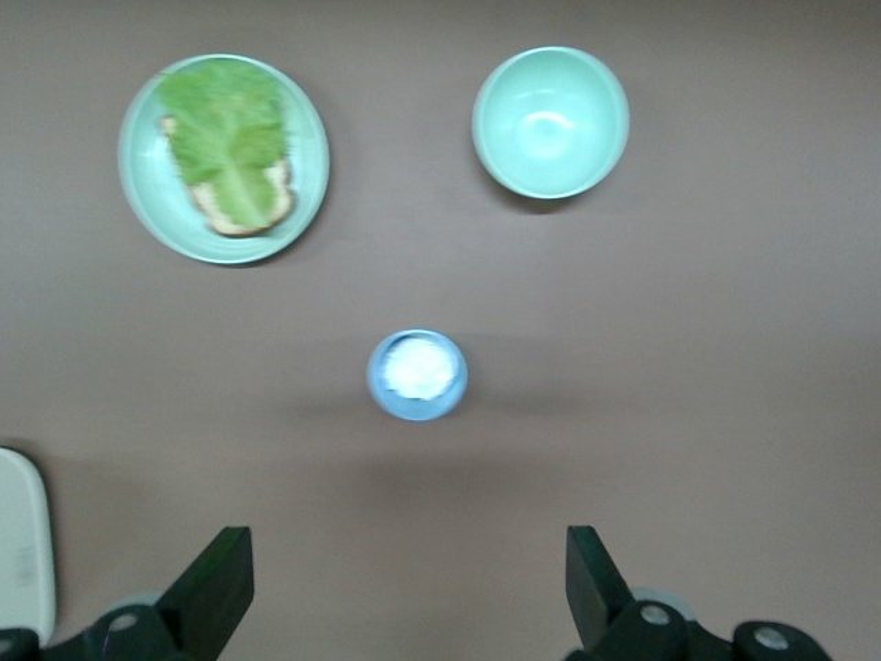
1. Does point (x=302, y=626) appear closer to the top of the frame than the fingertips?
no
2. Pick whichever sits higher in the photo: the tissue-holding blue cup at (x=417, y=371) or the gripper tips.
the tissue-holding blue cup at (x=417, y=371)
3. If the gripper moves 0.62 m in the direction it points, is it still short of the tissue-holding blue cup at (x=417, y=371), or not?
no
